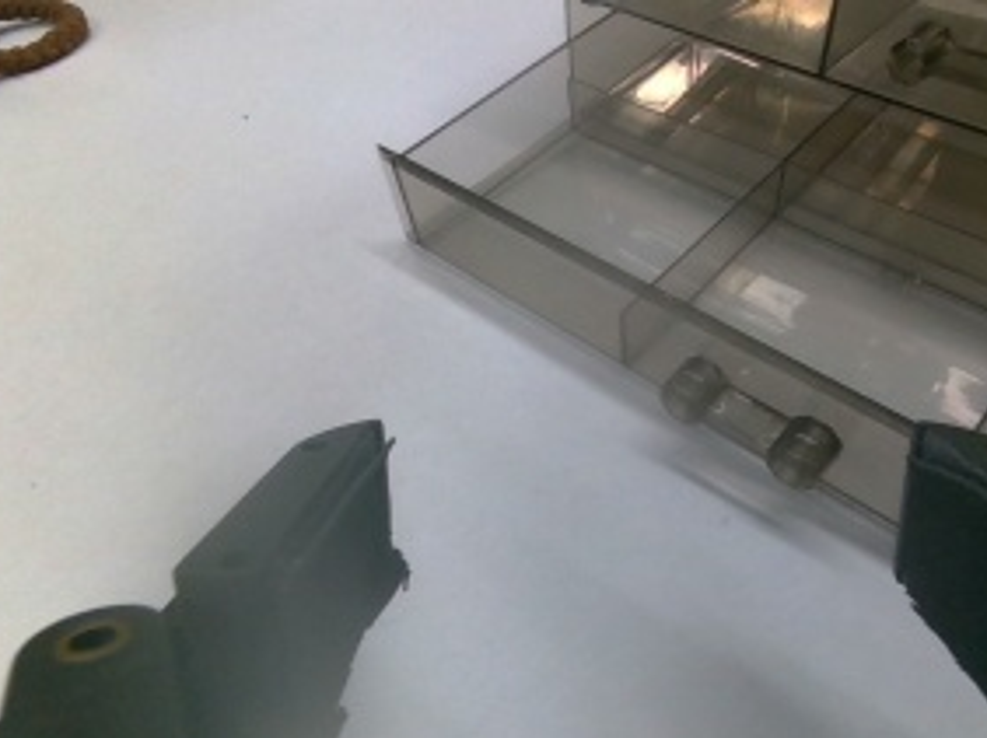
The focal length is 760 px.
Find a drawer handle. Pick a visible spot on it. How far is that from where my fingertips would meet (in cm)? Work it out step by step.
Where the fingertips would meet: at (636, 477), depth ≈ 11.2 cm
Drawer handle: at (796, 445), depth ≈ 14.0 cm
Forward = object depth - fingertip depth = 14.0 - 11.2 = 2.8 cm
Right of the fingertips ≈ 3.2 cm
Down from the fingertips ≈ -0.4 cm
Total distance = √(forward² + right² + down²) = √(2.8² + 3.2² + (-0.4)²) = 4.3 cm
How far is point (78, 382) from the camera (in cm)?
18.7
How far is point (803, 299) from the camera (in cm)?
18.9
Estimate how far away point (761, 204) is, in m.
0.209
